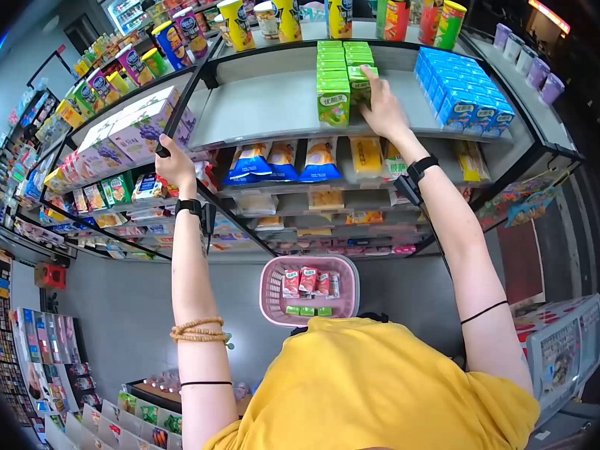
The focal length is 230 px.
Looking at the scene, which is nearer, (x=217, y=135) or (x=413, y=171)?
(x=413, y=171)

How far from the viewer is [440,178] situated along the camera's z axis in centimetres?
34.0

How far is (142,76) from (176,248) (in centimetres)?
69.6

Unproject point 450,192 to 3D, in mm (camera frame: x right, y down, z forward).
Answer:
(249, -54, 322)

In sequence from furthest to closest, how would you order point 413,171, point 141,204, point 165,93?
1. point 141,204
2. point 165,93
3. point 413,171

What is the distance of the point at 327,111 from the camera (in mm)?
429

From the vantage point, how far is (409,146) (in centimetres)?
38.4

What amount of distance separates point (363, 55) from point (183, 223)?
54.5cm

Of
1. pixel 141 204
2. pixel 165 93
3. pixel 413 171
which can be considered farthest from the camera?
pixel 141 204

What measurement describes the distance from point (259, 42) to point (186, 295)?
2.554 ft

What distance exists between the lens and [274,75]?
587 millimetres

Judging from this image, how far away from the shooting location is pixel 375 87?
1.267ft

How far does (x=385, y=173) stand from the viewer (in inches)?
23.48

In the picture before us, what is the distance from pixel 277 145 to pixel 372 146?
0.868ft

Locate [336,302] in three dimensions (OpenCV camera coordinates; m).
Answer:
(0.178, 0.386, 1.089)

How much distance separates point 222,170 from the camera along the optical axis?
684 millimetres

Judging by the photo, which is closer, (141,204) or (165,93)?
(165,93)

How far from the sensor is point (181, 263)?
0.347 metres

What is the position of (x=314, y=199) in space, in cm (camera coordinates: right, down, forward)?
(4.9, -8.6, 77.2)

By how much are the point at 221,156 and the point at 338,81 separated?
0.441 m

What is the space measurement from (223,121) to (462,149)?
0.748 metres

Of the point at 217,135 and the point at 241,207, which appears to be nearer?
the point at 217,135

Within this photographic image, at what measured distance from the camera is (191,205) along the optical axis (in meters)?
0.423
